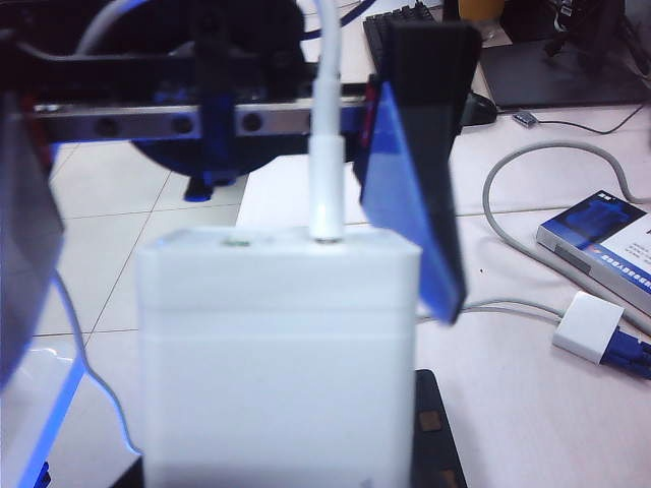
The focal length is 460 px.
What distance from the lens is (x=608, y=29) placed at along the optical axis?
2.279 feet

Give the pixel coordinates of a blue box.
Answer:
(600, 228)

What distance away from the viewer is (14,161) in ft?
0.354

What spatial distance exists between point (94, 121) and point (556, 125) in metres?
0.670

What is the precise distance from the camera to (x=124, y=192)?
2.143 m

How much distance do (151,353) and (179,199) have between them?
2084 millimetres

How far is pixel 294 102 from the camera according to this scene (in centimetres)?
14.5

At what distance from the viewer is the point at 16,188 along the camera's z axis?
108 mm

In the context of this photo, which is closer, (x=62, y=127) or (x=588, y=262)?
(x=62, y=127)

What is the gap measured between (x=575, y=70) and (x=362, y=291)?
83.5 cm

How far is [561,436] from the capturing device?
351 millimetres

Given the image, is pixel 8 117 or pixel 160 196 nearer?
pixel 8 117

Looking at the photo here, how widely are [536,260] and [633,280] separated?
8.7 centimetres

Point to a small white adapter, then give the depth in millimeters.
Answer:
[588, 325], 400 millimeters

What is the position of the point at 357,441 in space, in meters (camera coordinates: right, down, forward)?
(0.004, 0.032, 0.074)

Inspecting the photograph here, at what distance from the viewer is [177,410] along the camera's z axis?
7.2 centimetres

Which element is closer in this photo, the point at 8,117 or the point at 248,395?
the point at 248,395

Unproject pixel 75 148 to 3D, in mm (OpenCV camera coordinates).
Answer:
(-1391, -511, 2531)

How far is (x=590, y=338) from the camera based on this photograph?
39.2cm
